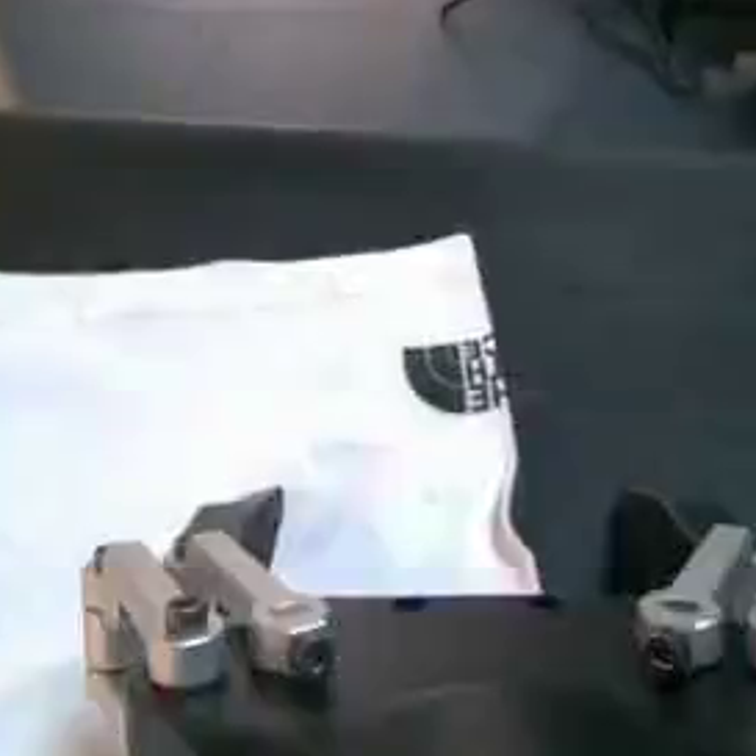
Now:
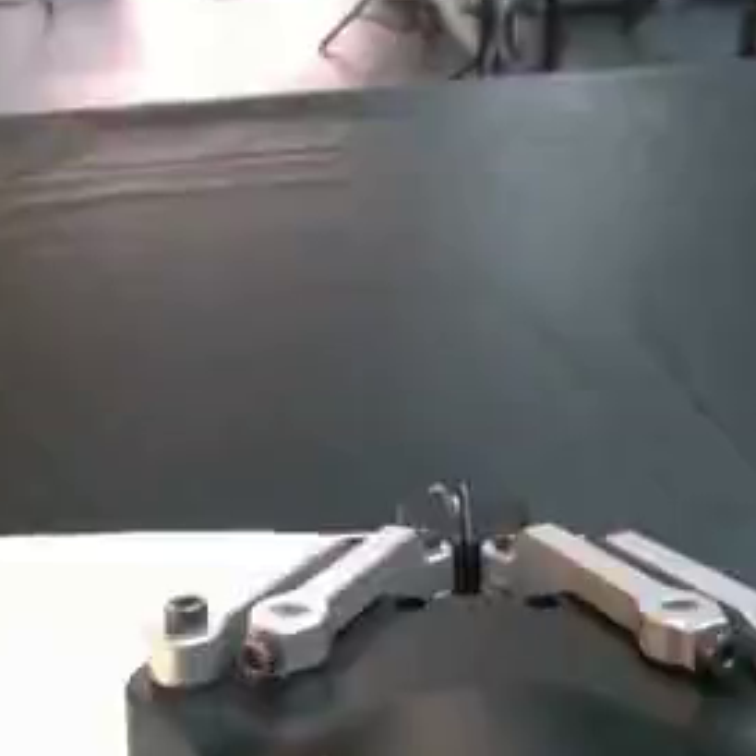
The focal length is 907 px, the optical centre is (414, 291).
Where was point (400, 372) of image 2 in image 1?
out of view
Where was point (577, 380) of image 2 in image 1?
out of view
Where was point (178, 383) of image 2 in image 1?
out of view
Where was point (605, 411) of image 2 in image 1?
out of view
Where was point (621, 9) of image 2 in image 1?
out of view
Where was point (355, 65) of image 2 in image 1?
out of view
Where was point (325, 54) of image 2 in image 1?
out of view
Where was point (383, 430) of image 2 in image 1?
out of view
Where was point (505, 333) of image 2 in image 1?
out of view
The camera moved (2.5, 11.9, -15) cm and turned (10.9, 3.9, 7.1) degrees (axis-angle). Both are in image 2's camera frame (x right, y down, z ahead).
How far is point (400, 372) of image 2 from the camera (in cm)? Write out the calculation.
Same point in image 1: out of view, so can't triangulate
Estimated depth ≈ 26.7 cm
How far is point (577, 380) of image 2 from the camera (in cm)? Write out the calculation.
Same point in image 1: out of view, so can't triangulate
Estimated depth ≈ 25.7 cm
